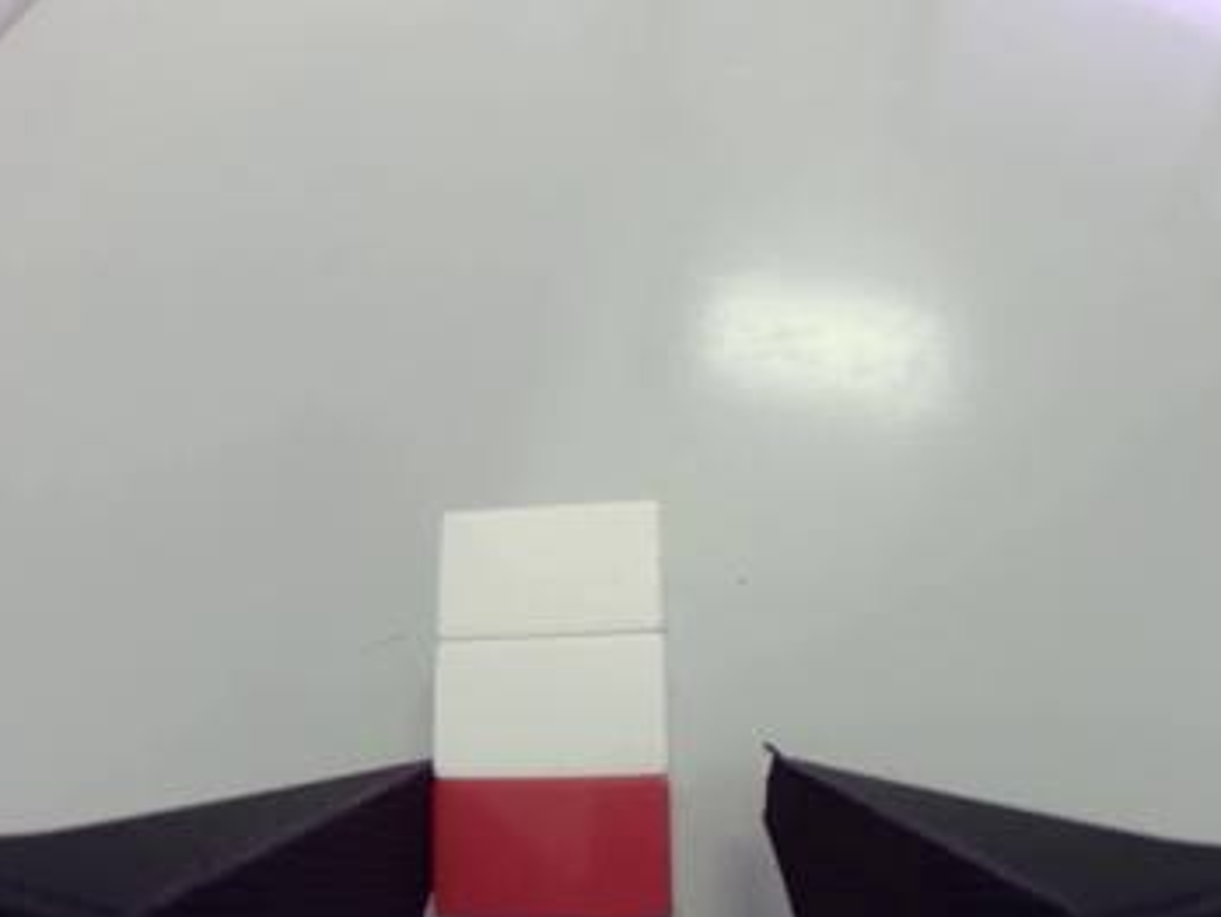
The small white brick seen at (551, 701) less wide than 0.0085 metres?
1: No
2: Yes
1
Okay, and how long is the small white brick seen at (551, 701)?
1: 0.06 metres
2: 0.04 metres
2
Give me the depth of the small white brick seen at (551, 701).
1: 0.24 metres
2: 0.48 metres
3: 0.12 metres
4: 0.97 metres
3
